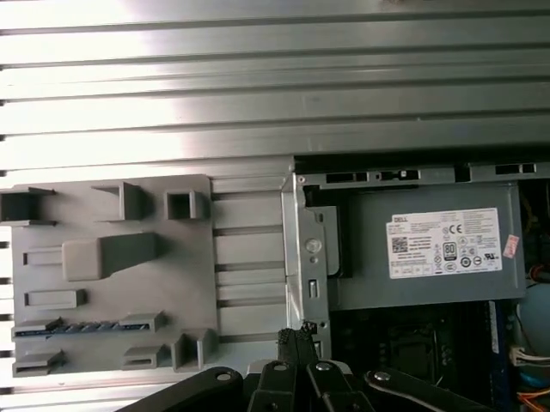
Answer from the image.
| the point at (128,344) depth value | 0.366 m |
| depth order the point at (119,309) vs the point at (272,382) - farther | the point at (119,309) |
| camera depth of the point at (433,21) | 0.391 m |
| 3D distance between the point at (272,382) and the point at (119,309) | 0.316 m |
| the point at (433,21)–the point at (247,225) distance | 0.319 m |
